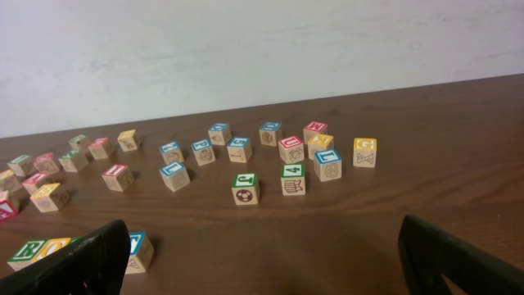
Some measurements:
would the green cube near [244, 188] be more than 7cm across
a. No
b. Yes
a
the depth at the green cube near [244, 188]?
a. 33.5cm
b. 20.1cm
a
